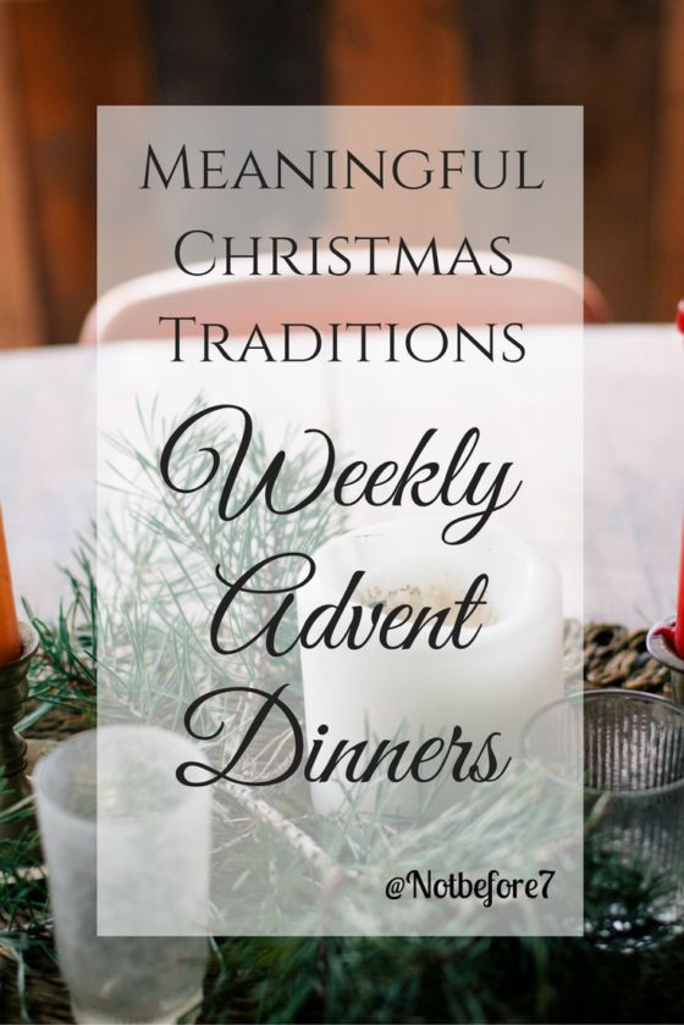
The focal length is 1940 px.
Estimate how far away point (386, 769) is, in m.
0.757
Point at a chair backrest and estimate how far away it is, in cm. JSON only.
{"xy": [347, 298], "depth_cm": 134.9}
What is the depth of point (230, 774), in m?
0.793
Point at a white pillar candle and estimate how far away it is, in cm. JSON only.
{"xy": [423, 668], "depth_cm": 74.7}
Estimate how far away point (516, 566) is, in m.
0.785
